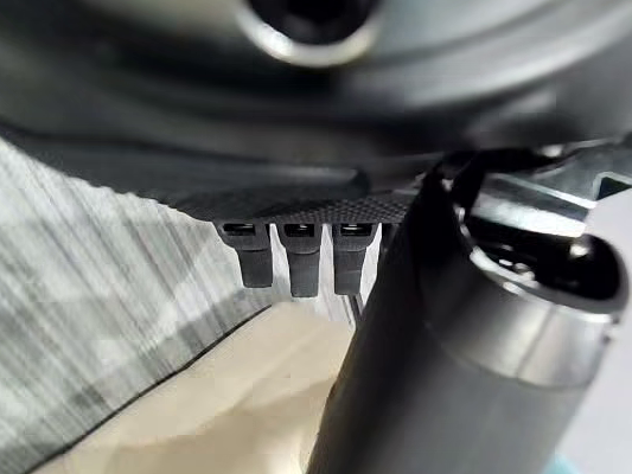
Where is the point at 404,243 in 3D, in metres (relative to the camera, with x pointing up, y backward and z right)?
(-0.001, -0.071, 0.018)

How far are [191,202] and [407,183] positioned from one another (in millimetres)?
45

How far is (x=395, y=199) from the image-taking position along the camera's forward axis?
0.083 m

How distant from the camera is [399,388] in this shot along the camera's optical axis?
74 millimetres

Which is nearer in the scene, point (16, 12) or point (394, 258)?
point (16, 12)

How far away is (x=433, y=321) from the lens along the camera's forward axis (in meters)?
0.066

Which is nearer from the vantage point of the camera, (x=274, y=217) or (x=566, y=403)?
(x=566, y=403)

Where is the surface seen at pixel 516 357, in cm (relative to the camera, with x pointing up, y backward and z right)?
(-2.1, -5.8, 3.5)

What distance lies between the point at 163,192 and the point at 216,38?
0.108 ft

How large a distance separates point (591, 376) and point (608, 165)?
0.037 metres

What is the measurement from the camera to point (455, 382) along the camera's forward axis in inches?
2.57

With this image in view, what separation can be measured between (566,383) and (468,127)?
4.7cm

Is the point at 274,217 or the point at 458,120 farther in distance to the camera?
the point at 274,217

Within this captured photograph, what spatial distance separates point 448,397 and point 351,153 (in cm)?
5.0

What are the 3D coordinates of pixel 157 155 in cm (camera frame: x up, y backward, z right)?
(1.3, -6.4, -2.6)

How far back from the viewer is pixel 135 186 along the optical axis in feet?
0.235

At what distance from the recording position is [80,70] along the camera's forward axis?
56 mm

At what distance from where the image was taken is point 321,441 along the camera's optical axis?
3.47 inches

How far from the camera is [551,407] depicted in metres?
0.060

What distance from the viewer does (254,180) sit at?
0.066 meters

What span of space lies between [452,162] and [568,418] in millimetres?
53
